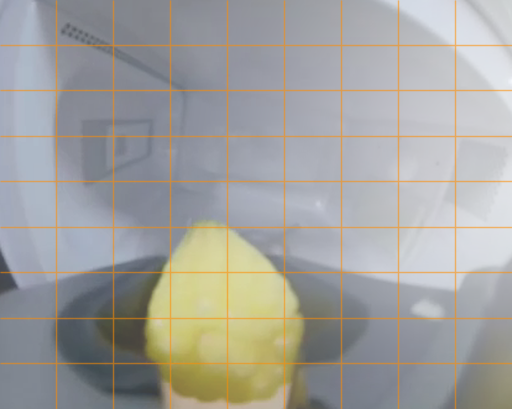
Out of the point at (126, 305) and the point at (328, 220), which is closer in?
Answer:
The point at (126, 305) is nearer.
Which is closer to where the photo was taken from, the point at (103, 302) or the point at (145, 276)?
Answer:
The nearer one is the point at (103, 302).
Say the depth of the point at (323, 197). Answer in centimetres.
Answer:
Close to 35.6 centimeters.
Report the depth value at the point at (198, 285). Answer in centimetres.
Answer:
Close to 9.2 centimeters.
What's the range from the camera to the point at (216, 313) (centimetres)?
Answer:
Roughly 8.4 centimeters.
